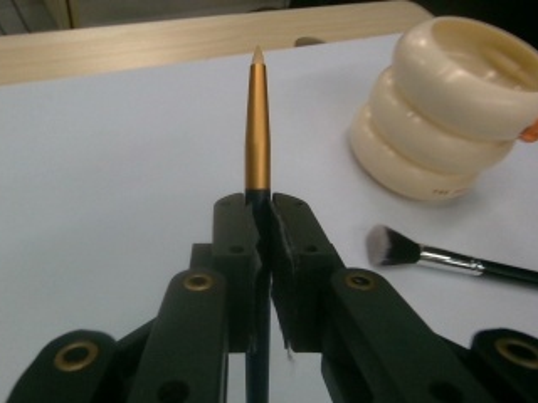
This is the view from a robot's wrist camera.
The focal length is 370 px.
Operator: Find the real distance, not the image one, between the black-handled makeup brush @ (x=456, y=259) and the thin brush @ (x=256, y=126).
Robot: 21.6 centimeters.
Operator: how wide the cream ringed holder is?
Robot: 9.5 centimeters.
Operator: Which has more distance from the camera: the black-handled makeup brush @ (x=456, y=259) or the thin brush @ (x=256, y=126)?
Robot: The black-handled makeup brush.
